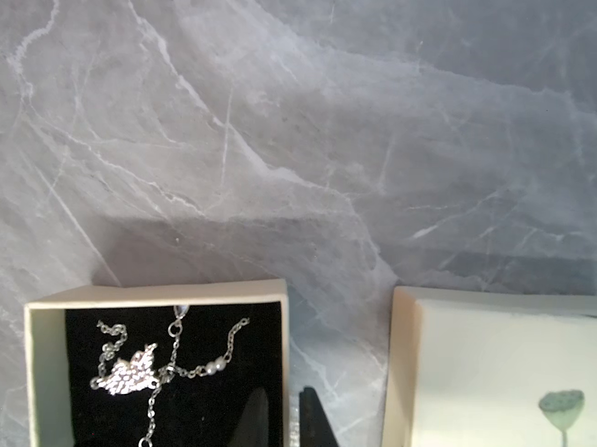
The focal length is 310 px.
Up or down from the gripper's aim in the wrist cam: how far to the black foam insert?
1.3 cm down
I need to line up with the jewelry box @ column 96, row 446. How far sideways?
6.7 cm left
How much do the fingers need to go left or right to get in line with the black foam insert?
3.0 cm left
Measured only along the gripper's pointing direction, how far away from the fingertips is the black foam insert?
0.8 cm
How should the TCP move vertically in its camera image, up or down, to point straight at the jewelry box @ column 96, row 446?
Down
